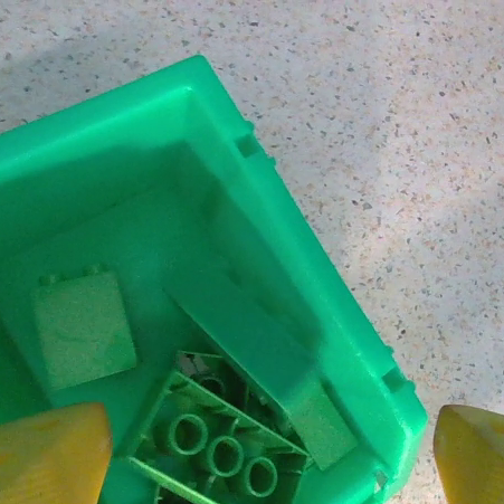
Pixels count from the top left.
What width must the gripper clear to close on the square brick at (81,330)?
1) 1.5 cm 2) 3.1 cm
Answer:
2
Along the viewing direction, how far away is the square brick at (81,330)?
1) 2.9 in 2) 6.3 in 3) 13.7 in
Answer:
2
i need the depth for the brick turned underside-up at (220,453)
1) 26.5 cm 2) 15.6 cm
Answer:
2
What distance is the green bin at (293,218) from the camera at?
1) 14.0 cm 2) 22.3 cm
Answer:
1
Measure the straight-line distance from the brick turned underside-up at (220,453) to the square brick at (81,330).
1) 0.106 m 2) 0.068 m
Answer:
2
